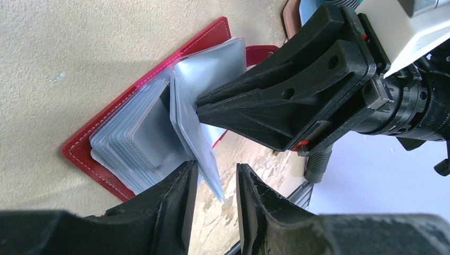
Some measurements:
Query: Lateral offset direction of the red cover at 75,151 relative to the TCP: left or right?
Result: left
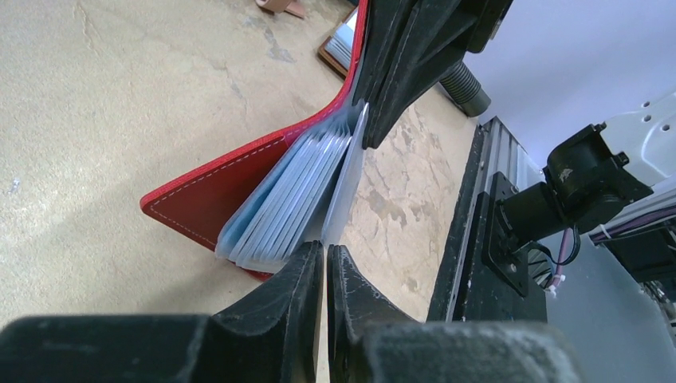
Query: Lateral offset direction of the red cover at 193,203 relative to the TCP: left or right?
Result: left
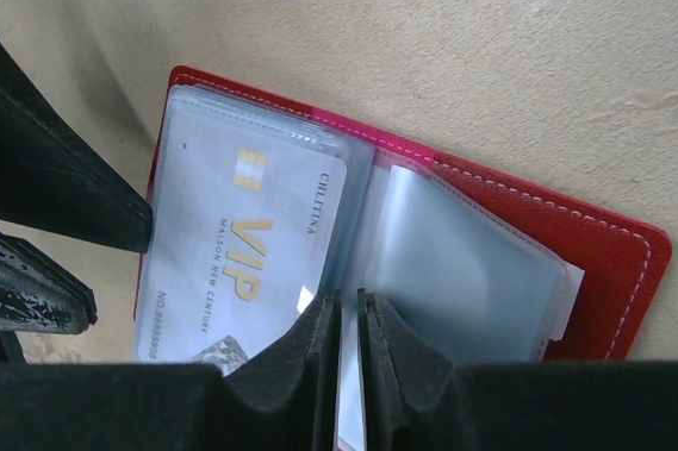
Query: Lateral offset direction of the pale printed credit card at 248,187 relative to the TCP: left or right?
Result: left
